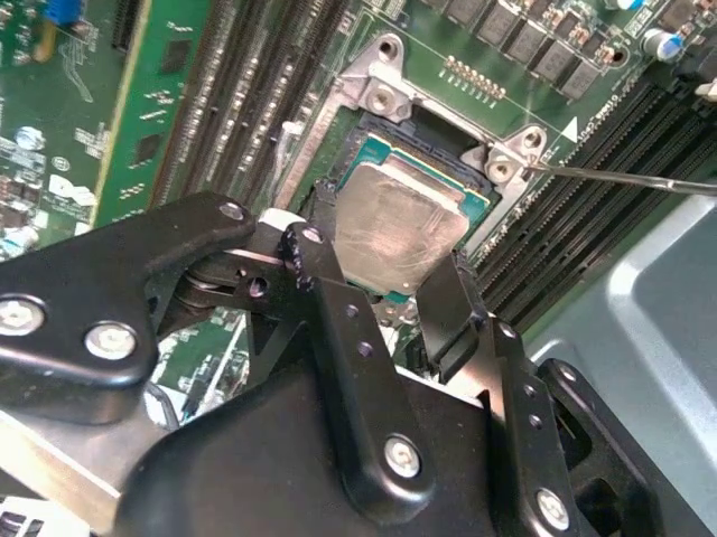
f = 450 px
**Question:** Please tell me the depth of the point at column 620, row 64 as seen from the camera. I need it in inches.
**Answer:** 5.2

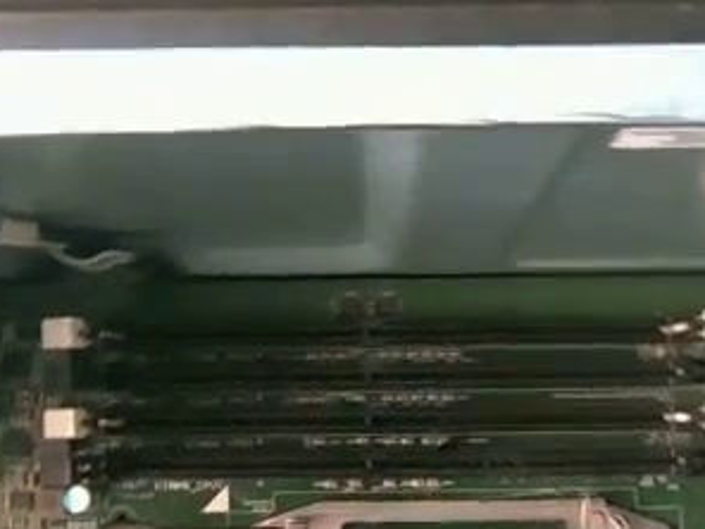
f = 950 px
**Question:** Please tell me the depth of the point at column 410, row 179 as seen from the camera. I need it in inches.
**Answer:** 5.7

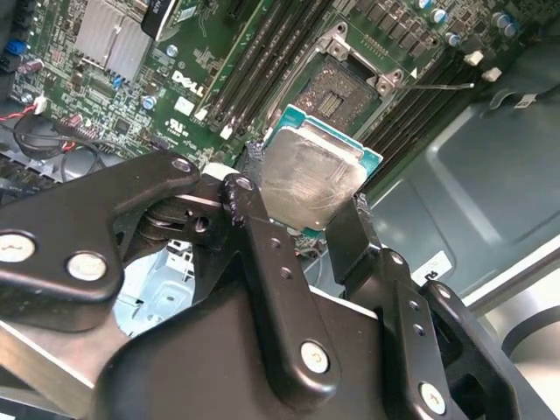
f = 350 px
**Question:** Please tell me the depth of the point at column 503, row 41 as seen from the camera. I need it in inches.
**Answer:** 9.7

